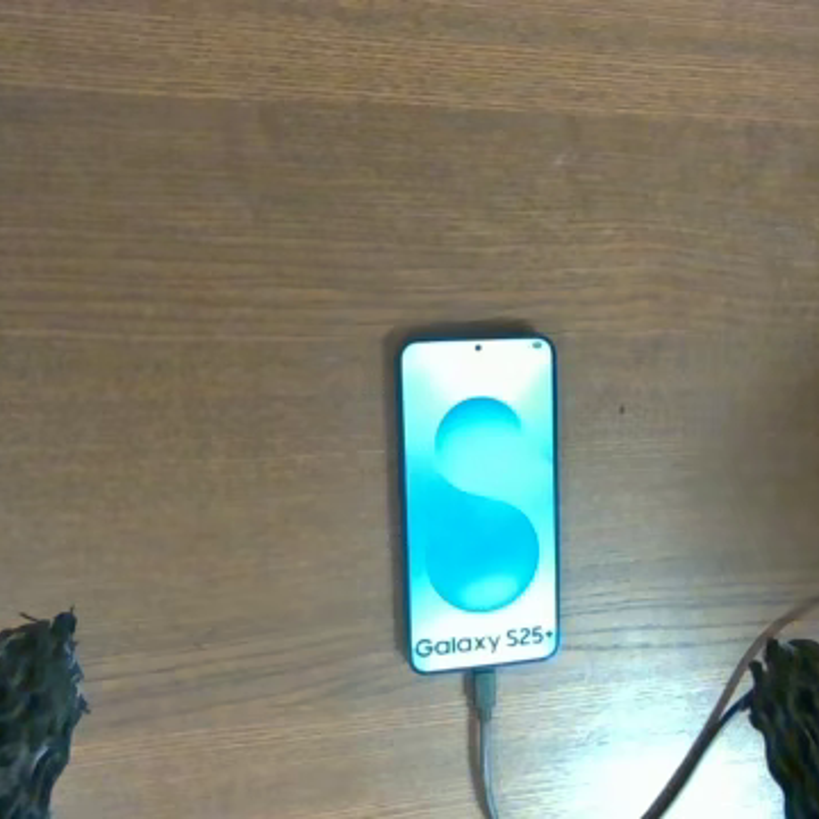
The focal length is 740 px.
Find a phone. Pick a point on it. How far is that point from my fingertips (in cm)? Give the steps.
Where the fingertips would meet: at (424, 672), depth ≈ 9.5 cm
Phone: at (478, 383), depth ≈ 34.1 cm
Ahead = object depth − fingertip depth = 34.1 − 9.5 = 24.6 cm
Right of the fingertips ≈ 2.3 cm
Down from the fingertips ≈ -4.7 cm
Distance = √(ahead² + right² + down²) = √(24.6² + 2.3² + (-4.7)²) = 25.2 cm
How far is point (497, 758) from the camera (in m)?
0.369
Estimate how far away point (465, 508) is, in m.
0.345
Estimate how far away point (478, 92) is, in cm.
34.2
